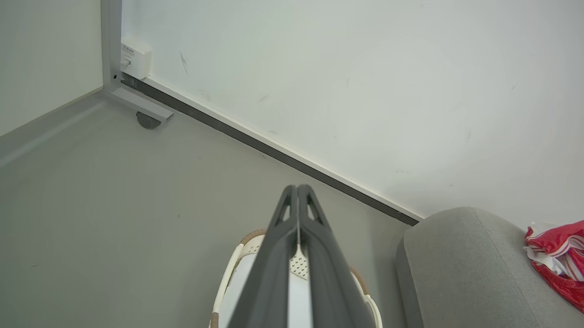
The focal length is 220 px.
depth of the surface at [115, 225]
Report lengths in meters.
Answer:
Approximately 0.466m.
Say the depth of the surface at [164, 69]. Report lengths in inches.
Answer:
Approximately 28.2in.
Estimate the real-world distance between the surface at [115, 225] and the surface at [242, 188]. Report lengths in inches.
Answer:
Approximately 13.0in.
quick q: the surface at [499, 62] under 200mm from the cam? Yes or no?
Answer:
No.
